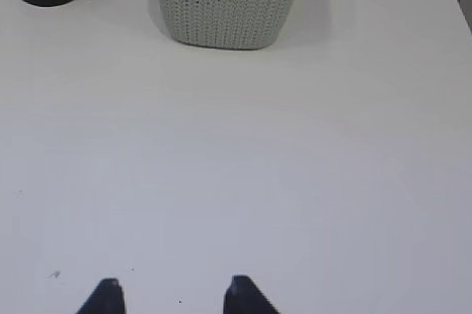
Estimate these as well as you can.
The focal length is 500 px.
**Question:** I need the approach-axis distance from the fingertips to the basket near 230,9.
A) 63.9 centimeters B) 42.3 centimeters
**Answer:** B

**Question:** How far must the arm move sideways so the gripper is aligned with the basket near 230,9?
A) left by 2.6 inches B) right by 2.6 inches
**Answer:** B

